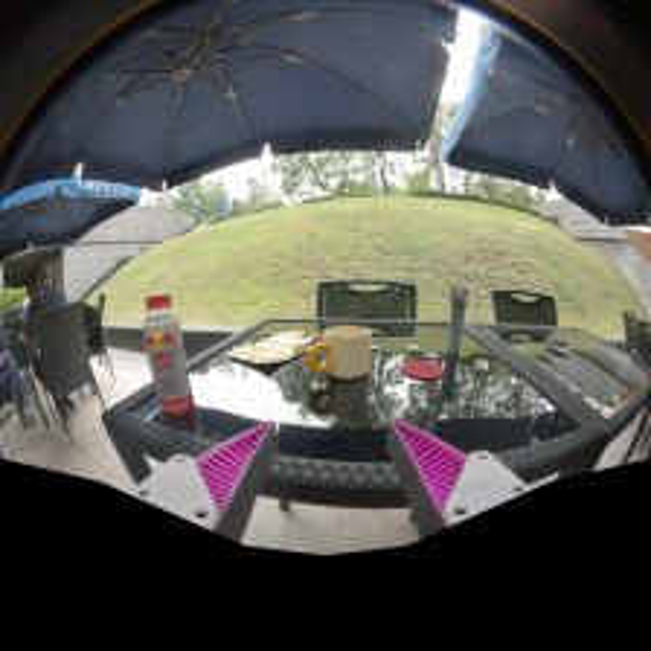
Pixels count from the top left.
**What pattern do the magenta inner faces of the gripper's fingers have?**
Parallel ridges or stripes

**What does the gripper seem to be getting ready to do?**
It seems to be getting ready to pick up or move something on the outdoor table.

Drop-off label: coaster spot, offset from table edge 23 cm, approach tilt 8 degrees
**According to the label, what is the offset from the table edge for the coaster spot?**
The offset from the table edge is 23 cm.

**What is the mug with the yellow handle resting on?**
The mug is resting on the glass-topped table.

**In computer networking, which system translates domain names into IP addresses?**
The Domain Name System (DNS)

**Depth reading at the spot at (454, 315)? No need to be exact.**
574 mm.

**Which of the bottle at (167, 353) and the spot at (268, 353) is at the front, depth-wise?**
The bottle.

